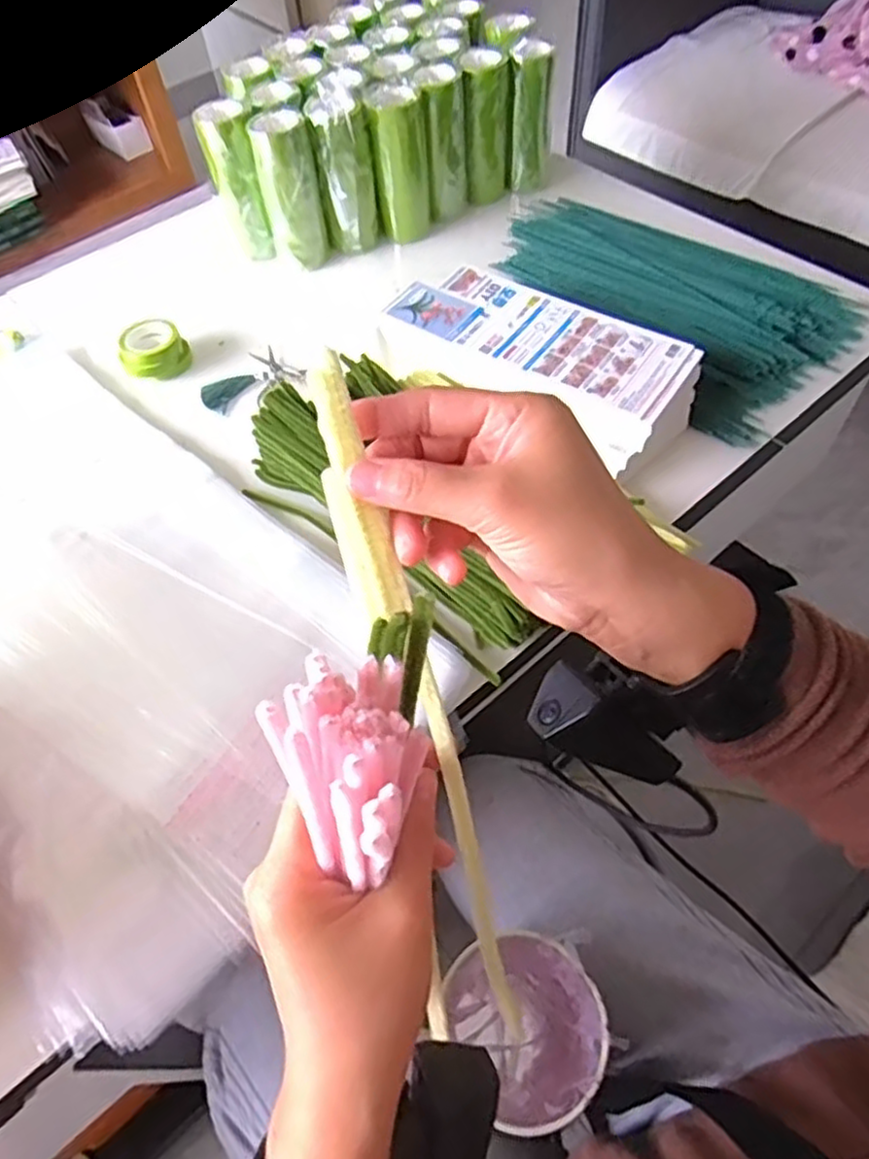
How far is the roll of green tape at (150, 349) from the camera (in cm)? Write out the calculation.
Opposite edges: (117, 351), (192, 352)
Real span ≈ 7.7 cm
Apparent span = √((192 - 117)² + (352 - 351)²) = 75 px
Focal length ≈ 710 px
Depth = focal length · real span / apparent span = 710 · 7.7 / 75 = 72.9 cm
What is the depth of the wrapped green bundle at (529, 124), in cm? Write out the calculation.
Opposite edges: (531, 37), (530, 192)
Real span ≈ 18.9 cm
Apparent span = √((531 - 530)² + (192 - 37)²) = 155 px
Depth = focal length · real span / apparent span = 710 · 18.9 / 155 = 86.6 cm
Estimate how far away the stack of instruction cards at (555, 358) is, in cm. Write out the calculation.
Opposite edges: (385, 309), (689, 420)
Real span ≈ 30.4 cm
Apparent span = √((689 - 385)² + (420 - 309)²) = 324 px
Depth = focal length · real span / apparent span = 710 · 30.4 / 324 = 66.6 cm
